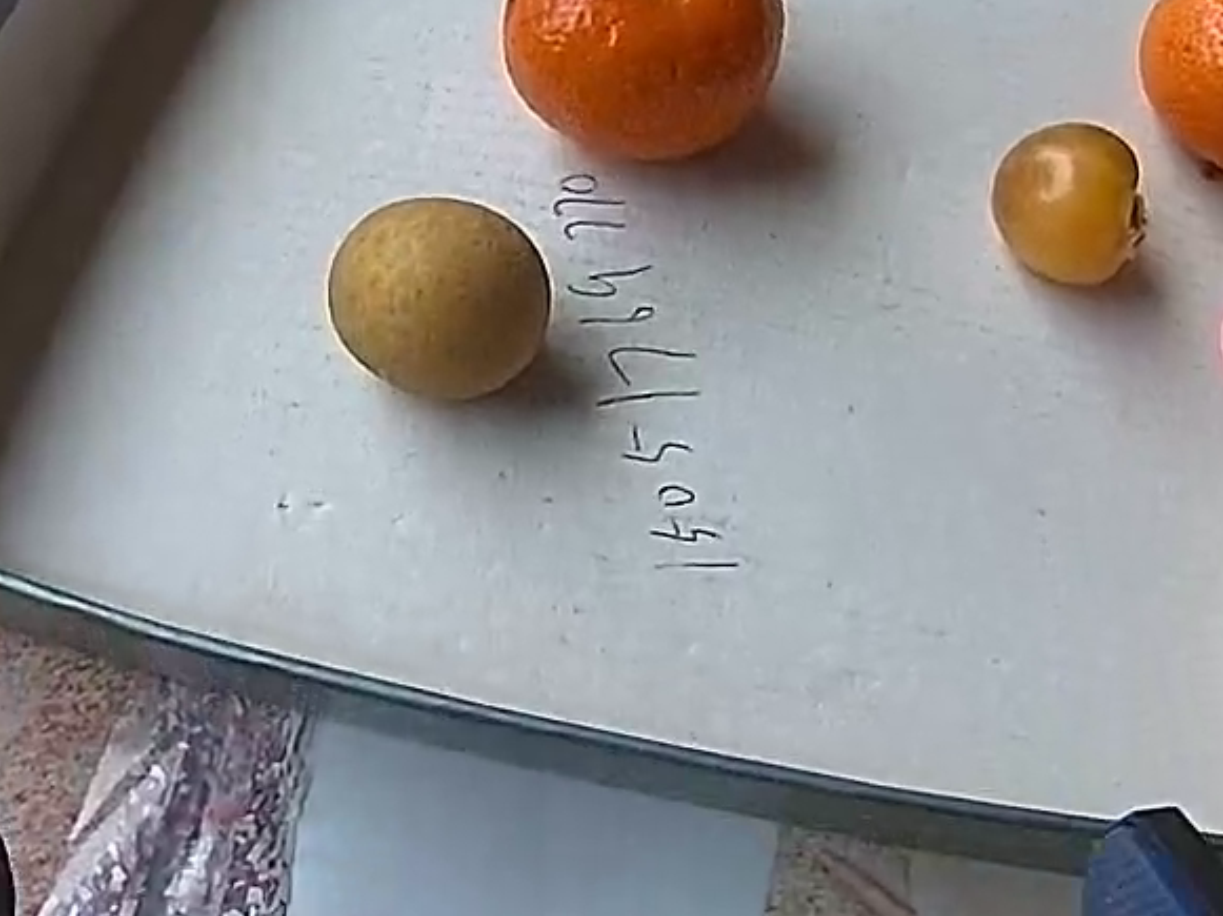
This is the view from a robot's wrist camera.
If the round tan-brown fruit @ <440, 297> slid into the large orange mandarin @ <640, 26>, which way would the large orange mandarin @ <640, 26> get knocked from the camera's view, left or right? Right.
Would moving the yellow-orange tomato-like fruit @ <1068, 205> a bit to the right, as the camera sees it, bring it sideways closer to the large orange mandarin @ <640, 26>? No.
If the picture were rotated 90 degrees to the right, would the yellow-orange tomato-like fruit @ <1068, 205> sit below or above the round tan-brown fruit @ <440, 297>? Below.
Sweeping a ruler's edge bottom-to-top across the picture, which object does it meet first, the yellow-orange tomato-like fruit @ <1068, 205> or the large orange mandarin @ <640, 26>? The yellow-orange tomato-like fruit.
